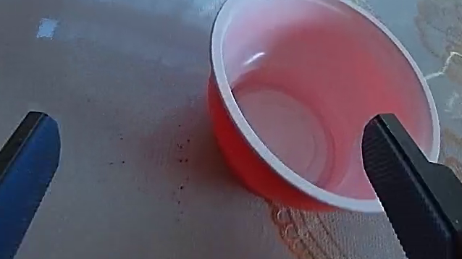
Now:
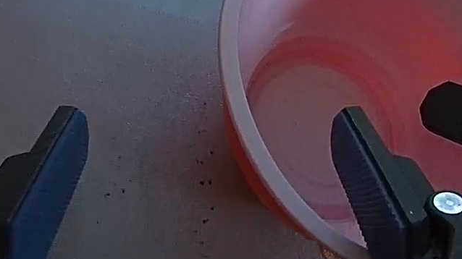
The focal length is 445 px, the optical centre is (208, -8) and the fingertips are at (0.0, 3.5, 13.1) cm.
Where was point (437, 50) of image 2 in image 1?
[376, 93]
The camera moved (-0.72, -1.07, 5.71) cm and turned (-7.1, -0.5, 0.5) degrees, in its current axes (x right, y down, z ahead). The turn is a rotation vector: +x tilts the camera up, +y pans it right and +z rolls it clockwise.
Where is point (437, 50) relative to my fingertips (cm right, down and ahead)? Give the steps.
Match in image 1: (376, 93)
Lens distortion: too large to triangulate
Estimated depth: about 16.0 cm
Right of the camera: about 9.2 cm
Down from the camera: about 2.3 cm
From the fingertips = (right, down, depth) - fingertips = (9.2, 2.3, 16.0) - (0.0, 3.5, 13.1) = (9.2, -1.2, 2.9) cm
Would closing now pinch that exact spot? no
